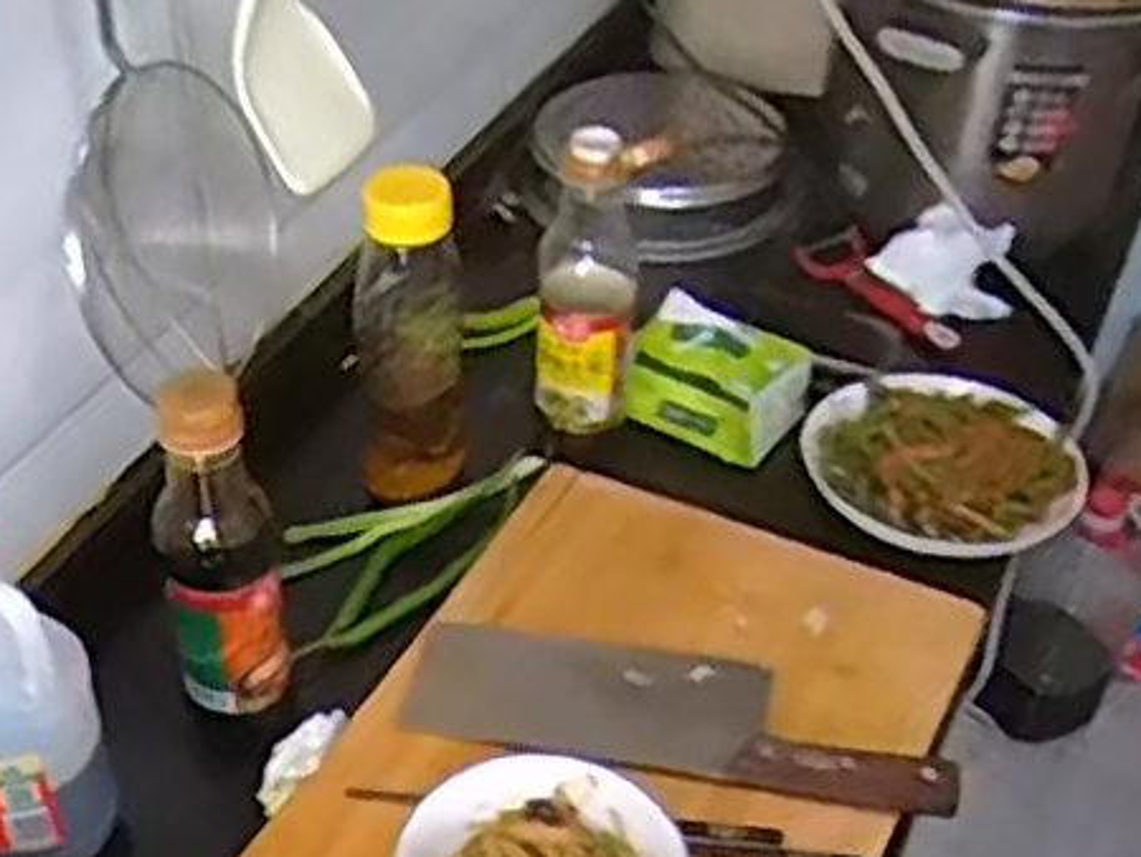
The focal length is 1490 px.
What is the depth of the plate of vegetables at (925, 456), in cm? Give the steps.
Edges: (804, 467), (1087, 467)
Real span ~ 18.4 cm
Span in the image = 1087 - 804 = 283 px
Distance = focal length * real span / span in the image = 1490 * 18.4 / 283 = 96.9 cm
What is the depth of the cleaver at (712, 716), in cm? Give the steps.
Edges: (413, 670), (956, 766)
Real span ~ 30.8 cm
Span in the image = sqrt((956 - 413)**2 + (766 - 670)**2) = 551 px
Distance = focal length * real span / span in the image = 1490 * 30.8 / 551 = 83.3 cm
